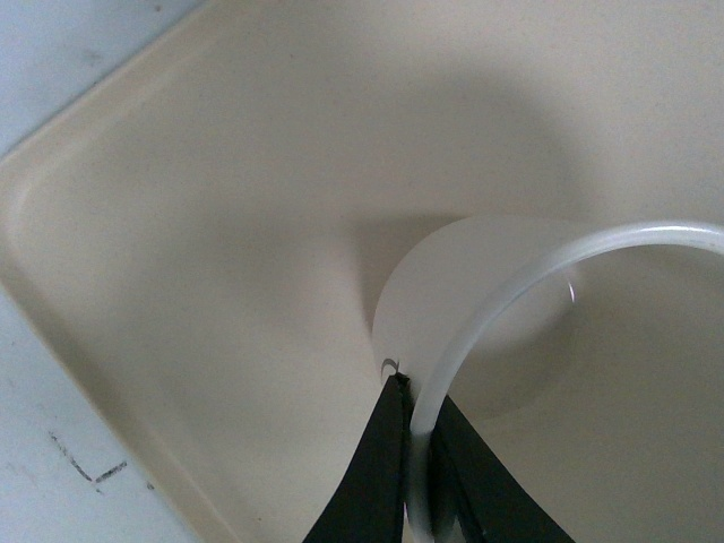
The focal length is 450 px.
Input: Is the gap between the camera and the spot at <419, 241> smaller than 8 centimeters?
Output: No
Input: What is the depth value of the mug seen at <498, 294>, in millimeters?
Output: 75 millimeters
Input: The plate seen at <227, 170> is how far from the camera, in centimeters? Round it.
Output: 17 centimeters
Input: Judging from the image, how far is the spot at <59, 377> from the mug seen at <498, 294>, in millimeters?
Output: 182 millimeters
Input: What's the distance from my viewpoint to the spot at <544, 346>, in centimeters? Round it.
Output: 18 centimeters
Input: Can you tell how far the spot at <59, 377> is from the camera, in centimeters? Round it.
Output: 18 centimeters
